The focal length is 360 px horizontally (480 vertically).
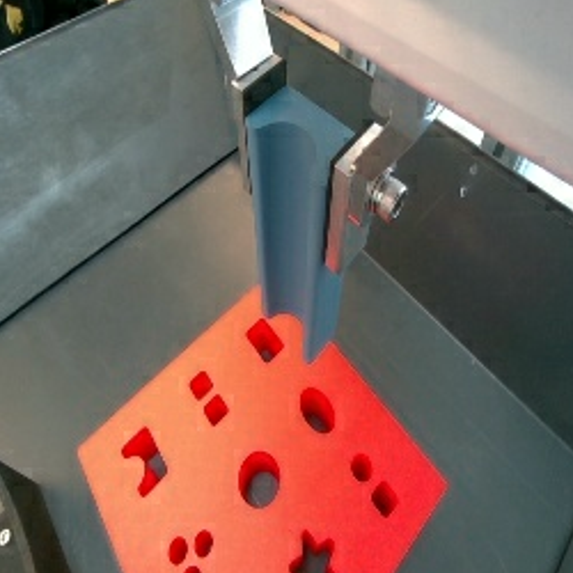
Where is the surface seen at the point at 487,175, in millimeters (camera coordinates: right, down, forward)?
(171, -71, 304)

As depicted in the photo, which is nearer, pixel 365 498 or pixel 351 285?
pixel 365 498

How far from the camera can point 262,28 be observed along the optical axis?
124 mm

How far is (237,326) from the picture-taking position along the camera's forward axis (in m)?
0.36

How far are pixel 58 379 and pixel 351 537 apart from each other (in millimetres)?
334

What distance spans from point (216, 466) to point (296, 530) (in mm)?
77

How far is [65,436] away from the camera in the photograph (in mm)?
365

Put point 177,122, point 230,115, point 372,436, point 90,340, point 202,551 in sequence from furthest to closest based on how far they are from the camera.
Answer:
point 230,115, point 177,122, point 90,340, point 372,436, point 202,551

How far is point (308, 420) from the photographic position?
1.168 feet

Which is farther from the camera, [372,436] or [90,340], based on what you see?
[90,340]

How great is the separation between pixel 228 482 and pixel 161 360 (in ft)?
0.50

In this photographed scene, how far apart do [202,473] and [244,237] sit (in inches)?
9.85

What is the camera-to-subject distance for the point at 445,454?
355 millimetres

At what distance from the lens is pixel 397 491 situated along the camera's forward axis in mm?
293

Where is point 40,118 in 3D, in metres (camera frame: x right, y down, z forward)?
(-0.309, -0.158, 0.439)

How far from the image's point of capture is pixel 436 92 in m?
0.07

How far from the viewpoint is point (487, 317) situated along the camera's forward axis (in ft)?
1.20

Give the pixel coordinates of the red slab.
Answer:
(228, 484)
